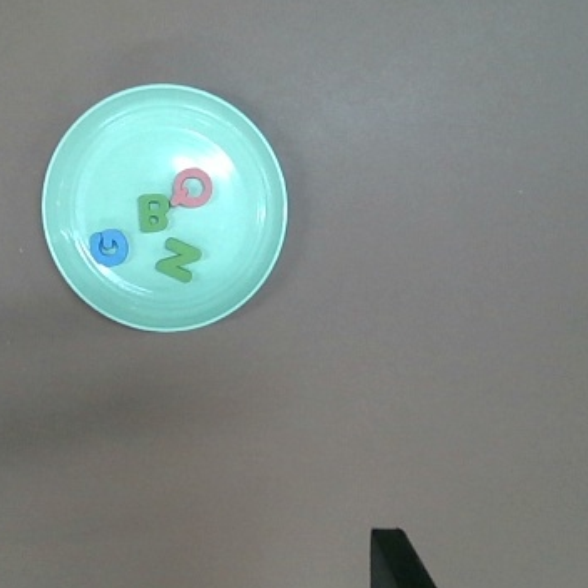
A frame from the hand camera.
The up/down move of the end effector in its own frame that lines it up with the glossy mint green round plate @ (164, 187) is 114 mm up.
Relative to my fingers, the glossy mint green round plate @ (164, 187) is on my left.
